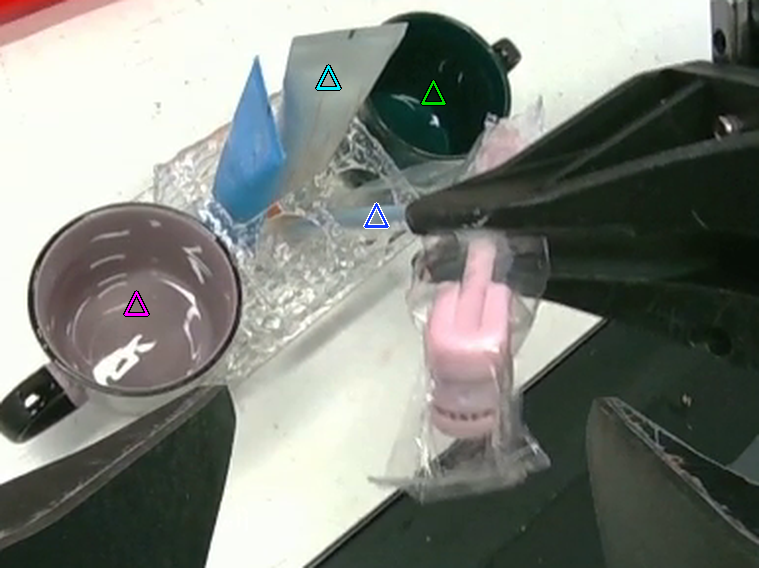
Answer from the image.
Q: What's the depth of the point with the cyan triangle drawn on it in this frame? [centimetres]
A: 32.7cm
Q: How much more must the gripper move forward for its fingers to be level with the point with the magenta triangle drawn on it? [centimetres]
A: 18.5cm
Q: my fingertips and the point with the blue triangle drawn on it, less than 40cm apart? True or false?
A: true
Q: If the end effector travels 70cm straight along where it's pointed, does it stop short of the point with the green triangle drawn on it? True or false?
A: false
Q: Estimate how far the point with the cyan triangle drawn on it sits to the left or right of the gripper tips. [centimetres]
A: 4.2cm to the left
